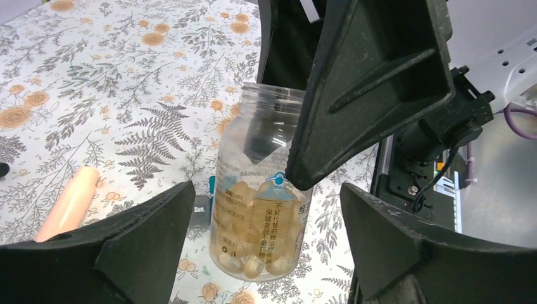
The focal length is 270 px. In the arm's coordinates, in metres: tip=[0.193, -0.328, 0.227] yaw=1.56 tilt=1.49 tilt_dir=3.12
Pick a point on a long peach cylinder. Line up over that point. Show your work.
Long peach cylinder: at (64, 220)
Where the gripper would land: (265, 189)
Gap right in the image: about -0.200 m
Gap up in the image: about 0.044 m (measured parallel to the ground, though from here the point appears below the landing spot)
Image right, in the arm's axes = (cos(yaw), sin(yaw)) = (cos(1.56), sin(1.56)) = (0.011, 1.000)
Image up, in the arm's axes = (-sin(yaw), cos(yaw)) = (-1.000, 0.011)
Move = gap right * image right + gap up * image up = -0.200 * (0.011, 1.000) + 0.044 * (-1.000, 0.011) = (-0.046, -0.200) m
Target = tip + move = (0.193, -0.328) + (-0.046, -0.200) = (0.147, -0.528) m
Length of the move = sqrt((-0.046)^2 + (-0.200)^2) = 0.205 m
Lined up before moving (within 0.02 m)? 0.205 >= 0.02, so no
